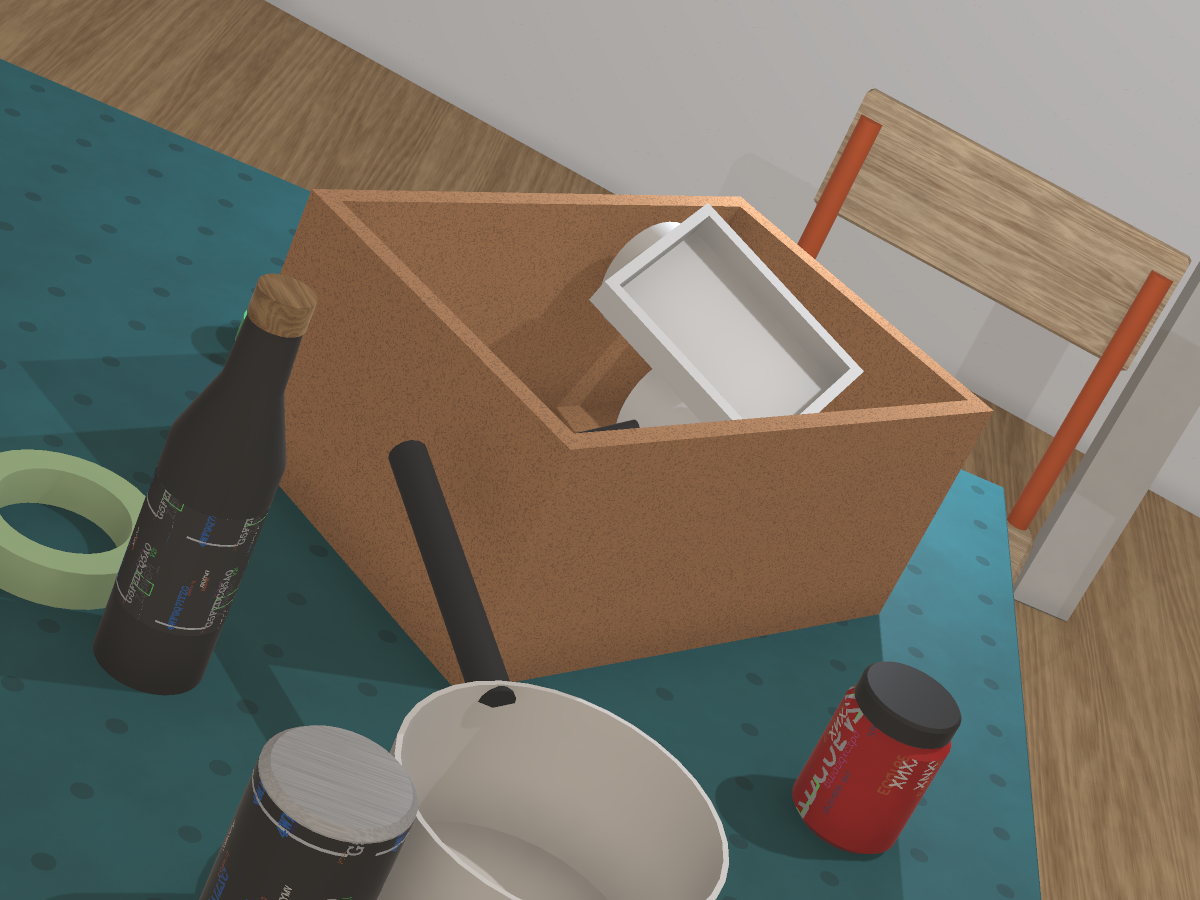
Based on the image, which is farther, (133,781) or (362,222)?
(362,222)

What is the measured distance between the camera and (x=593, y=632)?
1337mm

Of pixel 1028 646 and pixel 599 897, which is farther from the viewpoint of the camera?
pixel 1028 646

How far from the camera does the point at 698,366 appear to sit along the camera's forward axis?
144.5 centimetres

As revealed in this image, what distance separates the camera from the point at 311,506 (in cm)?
137.1

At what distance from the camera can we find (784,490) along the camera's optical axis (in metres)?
1.373

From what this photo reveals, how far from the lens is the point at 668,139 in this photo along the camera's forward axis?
433.6 centimetres

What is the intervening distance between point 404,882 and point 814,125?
332.1 cm

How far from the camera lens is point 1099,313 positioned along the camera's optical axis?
2.660 m

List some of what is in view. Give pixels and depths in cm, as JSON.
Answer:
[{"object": "bottle", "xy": [206, 504], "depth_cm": 112.3}]

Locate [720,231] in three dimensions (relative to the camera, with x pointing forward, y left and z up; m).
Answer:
(1.484, -0.078, 0.142)

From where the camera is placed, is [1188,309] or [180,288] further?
[1188,309]

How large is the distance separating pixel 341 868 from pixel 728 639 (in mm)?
499

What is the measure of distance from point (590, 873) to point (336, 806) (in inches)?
9.23

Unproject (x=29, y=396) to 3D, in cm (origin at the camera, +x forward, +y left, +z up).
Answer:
(136.6, 34.1, 3.2)

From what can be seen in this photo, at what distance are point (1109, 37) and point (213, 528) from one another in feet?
10.315

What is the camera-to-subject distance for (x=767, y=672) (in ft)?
4.705

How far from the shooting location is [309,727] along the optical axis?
40.40 inches
